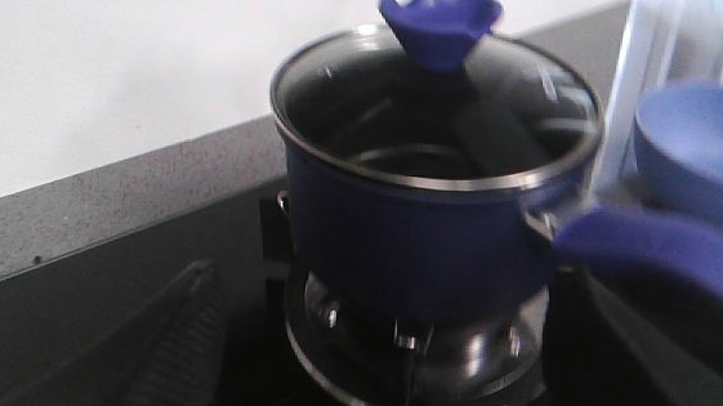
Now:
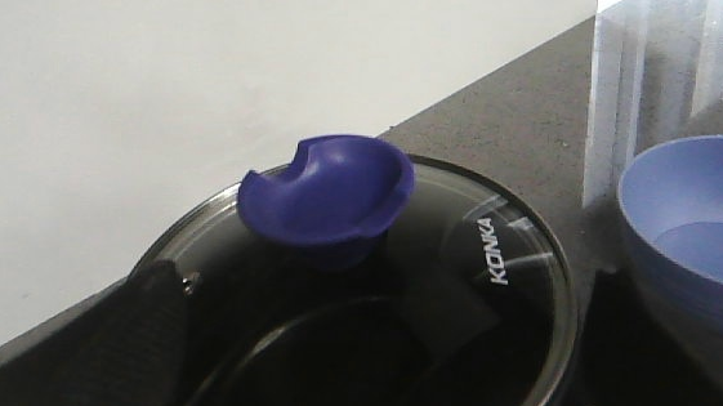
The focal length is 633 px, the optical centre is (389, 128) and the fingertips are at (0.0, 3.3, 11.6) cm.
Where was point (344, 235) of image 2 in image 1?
[455, 28]
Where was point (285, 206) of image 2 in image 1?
[411, 14]
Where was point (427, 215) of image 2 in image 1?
[499, 63]
